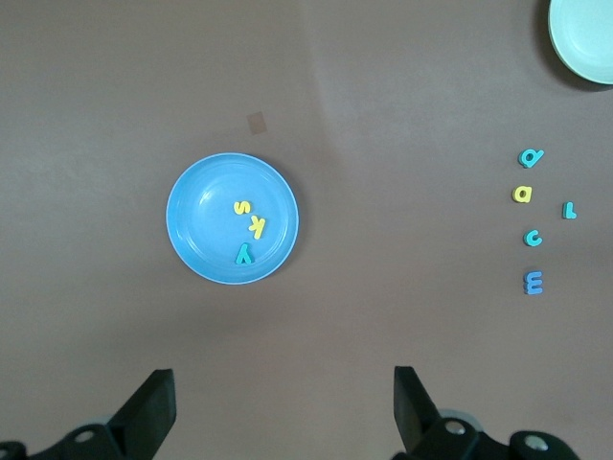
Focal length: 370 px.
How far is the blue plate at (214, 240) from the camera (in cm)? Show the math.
Physical span ≈ 19.7 cm
Edge pixels: (232, 153), (232, 284)
Apparent span = 284 - 153 = 131 px
Depth = focal length · physical span / apparent span = 370 · 19.7 / 131 = 55.6 cm
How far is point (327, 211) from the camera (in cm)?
57.6
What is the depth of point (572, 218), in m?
0.573
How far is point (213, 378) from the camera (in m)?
0.620
